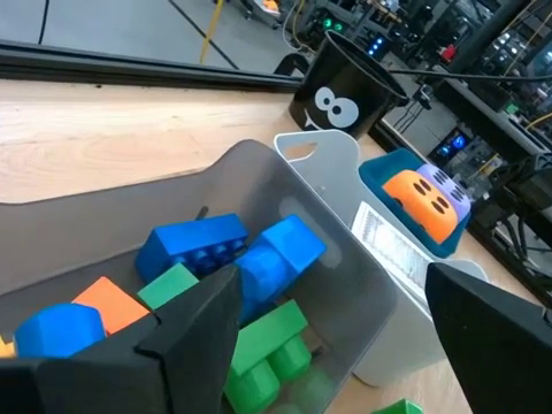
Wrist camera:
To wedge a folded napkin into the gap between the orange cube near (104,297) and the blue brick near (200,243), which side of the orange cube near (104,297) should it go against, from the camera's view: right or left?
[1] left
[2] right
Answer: [2]
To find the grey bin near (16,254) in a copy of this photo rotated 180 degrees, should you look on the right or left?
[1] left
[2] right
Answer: [2]
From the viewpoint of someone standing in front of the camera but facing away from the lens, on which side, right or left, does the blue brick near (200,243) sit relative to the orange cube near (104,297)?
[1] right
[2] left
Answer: [1]
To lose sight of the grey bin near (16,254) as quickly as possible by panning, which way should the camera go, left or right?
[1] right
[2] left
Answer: [1]
